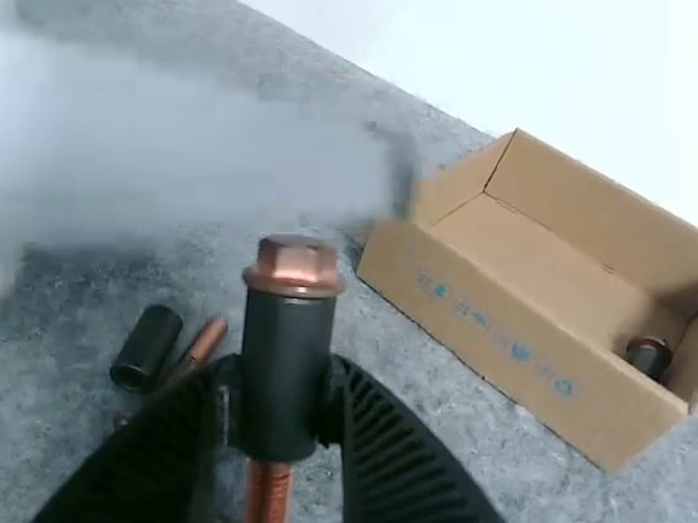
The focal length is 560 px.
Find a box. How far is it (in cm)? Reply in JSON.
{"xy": [529, 262], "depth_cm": 34.4}
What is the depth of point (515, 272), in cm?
33.5
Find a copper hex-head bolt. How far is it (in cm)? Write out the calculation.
Pixel: (294, 267)
Opposite edges: (255, 262), (336, 270)
Size in pixels = √((336 − 255)² + (270 − 262)²) = 81 px
True size ≈ 1.7 cm
Depth = focal length × true size / size in pixels = 560 × 1.7 / 81 = 11.8 cm
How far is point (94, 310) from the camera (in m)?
0.251
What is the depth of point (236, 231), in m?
0.310
